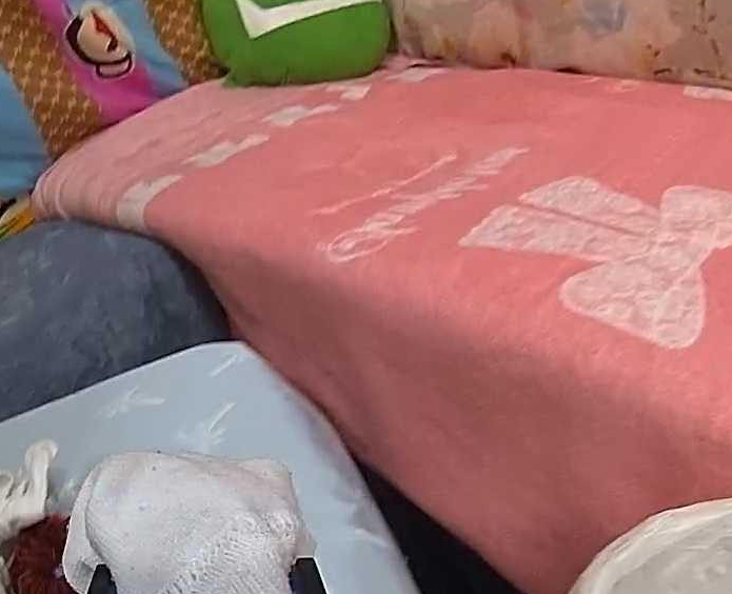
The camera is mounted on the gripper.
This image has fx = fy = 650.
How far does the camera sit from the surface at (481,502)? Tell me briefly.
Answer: The camera is separated from the surface at (481,502) by 0.508m.
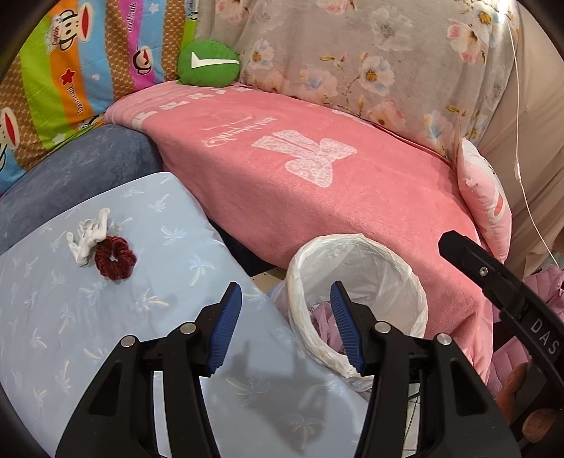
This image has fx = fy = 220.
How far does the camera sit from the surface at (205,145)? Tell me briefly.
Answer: The camera is separated from the surface at (205,145) by 0.468m.
